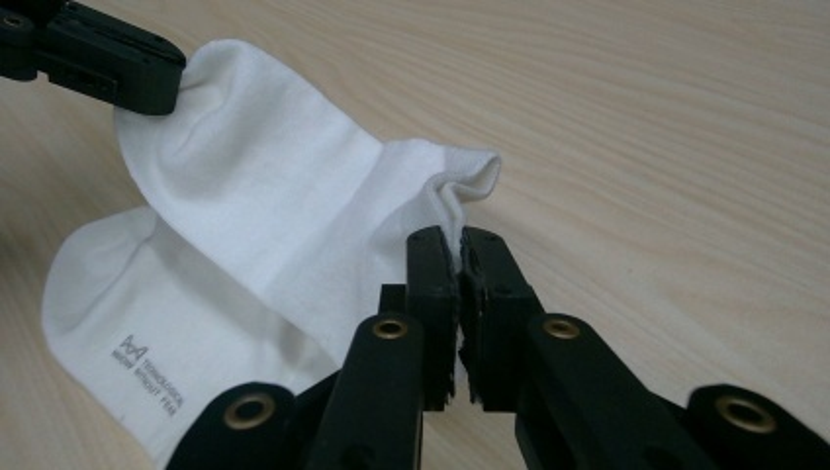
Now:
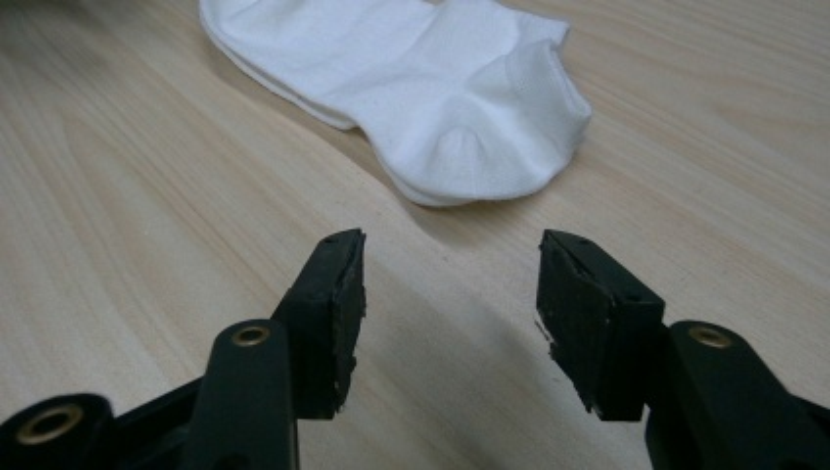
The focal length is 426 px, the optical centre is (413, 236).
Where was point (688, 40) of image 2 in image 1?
[641, 205]
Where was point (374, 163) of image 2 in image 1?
hidden
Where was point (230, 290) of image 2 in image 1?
out of view
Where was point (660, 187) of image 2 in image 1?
hidden
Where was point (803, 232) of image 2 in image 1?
hidden
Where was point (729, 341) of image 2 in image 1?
on the gripper
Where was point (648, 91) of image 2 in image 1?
[601, 273]
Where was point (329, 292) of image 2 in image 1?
on the gripper
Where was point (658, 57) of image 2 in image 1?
[612, 230]
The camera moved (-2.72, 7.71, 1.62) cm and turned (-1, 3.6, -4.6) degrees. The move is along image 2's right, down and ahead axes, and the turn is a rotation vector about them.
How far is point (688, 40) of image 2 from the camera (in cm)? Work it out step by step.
Same point in image 1: (641, 205)
Lens distortion: small
Corrected for the turn = (641, 205) rotated by (1, -3.6, 4.6) degrees = (610, 215)
Shift in y = 215 - 40 = 175 px
Pixels from centre = 215 - 236 = -21 px
Depth = (focal length * move down - pixels from centre * move ahead) / shift = (426 * 7.71 - (-21) * 1.62) / 175 = (3284.46 - (-34.02)) / 175 = 3318.48 / 175 = 19.0 cm
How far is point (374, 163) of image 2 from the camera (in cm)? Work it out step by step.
Same point in image 1: hidden, so can't triangulate
Depth: about 15.3 cm
